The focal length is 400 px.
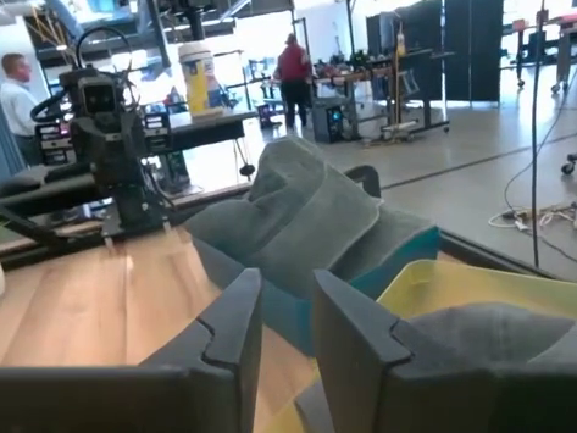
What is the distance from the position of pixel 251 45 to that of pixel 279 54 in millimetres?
333

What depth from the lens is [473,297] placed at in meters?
0.338

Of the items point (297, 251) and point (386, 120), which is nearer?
point (297, 251)

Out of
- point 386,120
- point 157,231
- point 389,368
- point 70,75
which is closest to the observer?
point 389,368

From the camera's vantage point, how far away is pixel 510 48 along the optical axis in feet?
14.167

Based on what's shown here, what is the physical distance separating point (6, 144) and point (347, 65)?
3.669 metres

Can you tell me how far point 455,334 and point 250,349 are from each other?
191 mm

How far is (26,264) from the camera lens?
65.5 cm

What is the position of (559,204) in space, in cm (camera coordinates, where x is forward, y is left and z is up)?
(244.0, -156.0, 7.0)

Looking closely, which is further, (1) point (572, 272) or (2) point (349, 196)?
(1) point (572, 272)

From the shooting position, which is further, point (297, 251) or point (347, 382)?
point (297, 251)

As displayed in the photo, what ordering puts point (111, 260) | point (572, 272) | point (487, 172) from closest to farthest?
point (111, 260)
point (572, 272)
point (487, 172)

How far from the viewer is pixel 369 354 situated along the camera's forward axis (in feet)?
0.230

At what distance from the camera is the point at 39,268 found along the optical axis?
62.9 cm

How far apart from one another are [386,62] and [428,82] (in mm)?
560

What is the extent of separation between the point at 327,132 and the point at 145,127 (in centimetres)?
436.4

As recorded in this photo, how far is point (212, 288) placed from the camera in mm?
499

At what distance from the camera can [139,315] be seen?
45.8 centimetres

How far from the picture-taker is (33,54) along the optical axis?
420.0 cm

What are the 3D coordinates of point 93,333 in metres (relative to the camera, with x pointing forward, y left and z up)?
(0.435, 0.225, -0.135)

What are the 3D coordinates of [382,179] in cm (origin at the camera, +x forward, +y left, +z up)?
(331.3, -75.2, 29.7)

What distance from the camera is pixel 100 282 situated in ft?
1.822

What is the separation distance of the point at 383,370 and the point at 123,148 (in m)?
0.560
